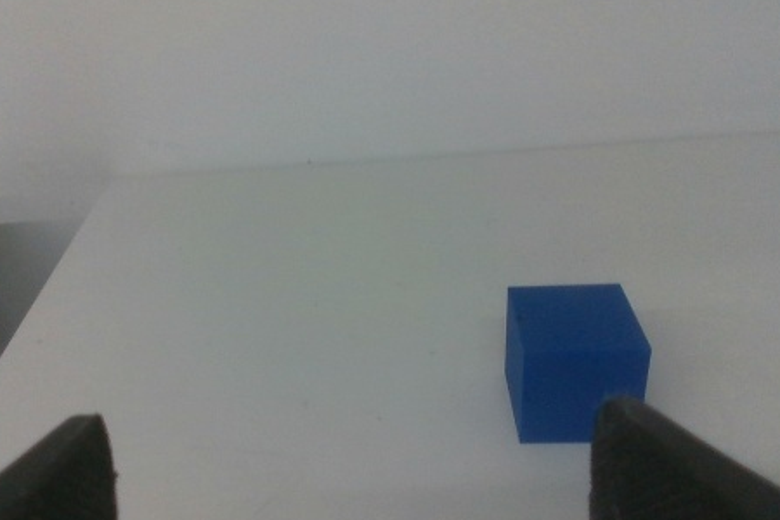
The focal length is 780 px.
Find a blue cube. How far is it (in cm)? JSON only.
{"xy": [579, 347], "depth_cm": 31.0}
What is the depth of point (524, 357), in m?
0.312
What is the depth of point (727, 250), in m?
0.465
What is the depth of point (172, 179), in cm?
63.4
